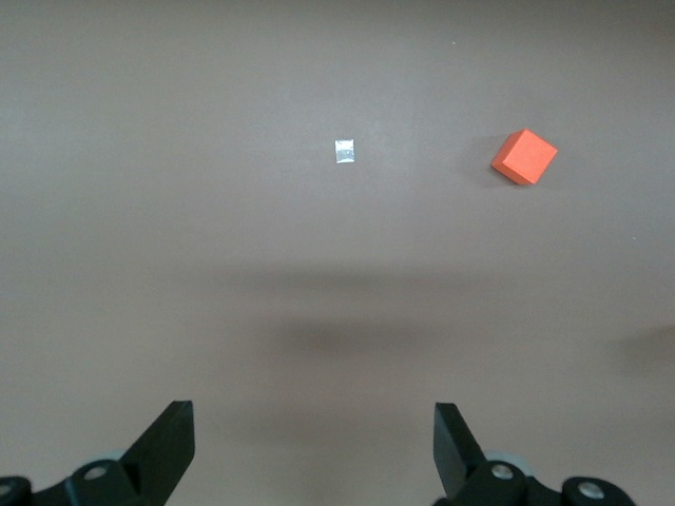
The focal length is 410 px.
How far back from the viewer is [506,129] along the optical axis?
538 mm

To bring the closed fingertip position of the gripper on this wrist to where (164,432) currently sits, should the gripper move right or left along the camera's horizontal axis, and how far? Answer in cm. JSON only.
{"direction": "left", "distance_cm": 4.4}

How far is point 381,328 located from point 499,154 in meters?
0.29

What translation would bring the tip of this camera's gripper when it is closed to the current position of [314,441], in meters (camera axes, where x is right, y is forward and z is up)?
(-0.029, 0.457, -0.218)

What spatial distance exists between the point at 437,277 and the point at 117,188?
0.47 metres

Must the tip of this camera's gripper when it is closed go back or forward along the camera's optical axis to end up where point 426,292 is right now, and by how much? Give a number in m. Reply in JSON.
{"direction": "forward", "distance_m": 0.413}

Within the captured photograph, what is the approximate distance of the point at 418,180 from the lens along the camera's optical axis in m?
0.55

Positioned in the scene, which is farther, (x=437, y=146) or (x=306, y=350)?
(x=306, y=350)

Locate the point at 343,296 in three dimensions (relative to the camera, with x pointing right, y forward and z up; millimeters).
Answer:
(4, 583, -56)

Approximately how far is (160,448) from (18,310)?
645 mm

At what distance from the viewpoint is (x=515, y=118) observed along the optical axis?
53.5 centimetres

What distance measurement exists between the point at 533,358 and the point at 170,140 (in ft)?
1.96

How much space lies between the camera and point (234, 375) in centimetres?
60.9

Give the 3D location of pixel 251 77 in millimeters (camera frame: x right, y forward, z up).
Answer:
(-118, 539, 239)

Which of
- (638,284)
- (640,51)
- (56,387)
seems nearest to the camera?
(640,51)

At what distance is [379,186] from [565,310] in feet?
1.04

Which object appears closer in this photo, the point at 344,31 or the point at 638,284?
the point at 344,31

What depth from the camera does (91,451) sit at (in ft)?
2.09

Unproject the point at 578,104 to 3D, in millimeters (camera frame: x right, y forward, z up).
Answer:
(311, 530, 200)

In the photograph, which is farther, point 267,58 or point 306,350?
point 306,350

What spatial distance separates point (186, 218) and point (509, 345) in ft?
1.62

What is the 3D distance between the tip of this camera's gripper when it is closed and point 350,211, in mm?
419

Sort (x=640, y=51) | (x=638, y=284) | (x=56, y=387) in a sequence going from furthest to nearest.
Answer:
(x=56, y=387) → (x=638, y=284) → (x=640, y=51)

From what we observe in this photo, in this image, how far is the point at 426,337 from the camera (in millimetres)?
588

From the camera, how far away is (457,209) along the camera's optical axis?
558mm

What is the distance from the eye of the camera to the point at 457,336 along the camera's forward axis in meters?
0.59

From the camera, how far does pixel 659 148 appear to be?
0.53 m
